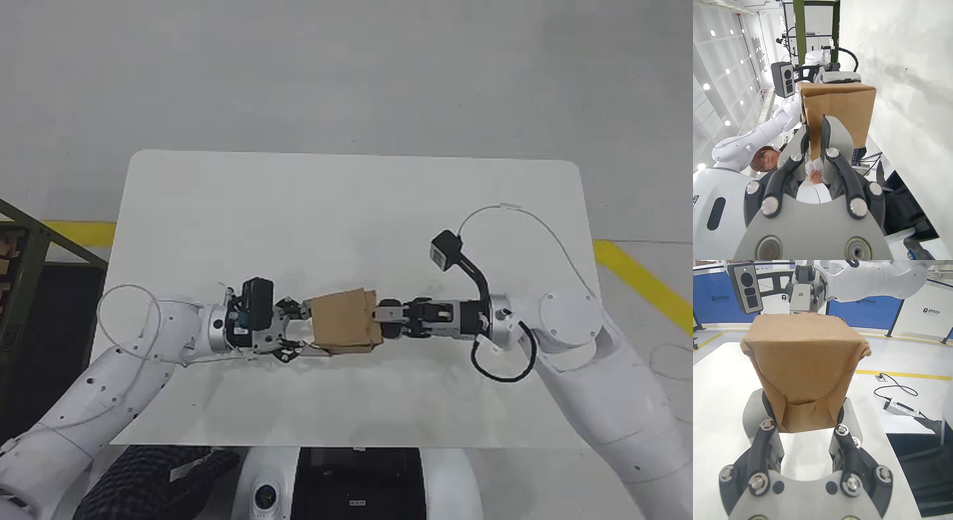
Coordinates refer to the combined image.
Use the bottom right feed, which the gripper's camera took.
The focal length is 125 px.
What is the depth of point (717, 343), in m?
2.146
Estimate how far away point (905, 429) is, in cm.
58.3
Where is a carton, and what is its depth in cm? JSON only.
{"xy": [804, 359], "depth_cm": 6.7}
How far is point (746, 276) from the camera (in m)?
0.170
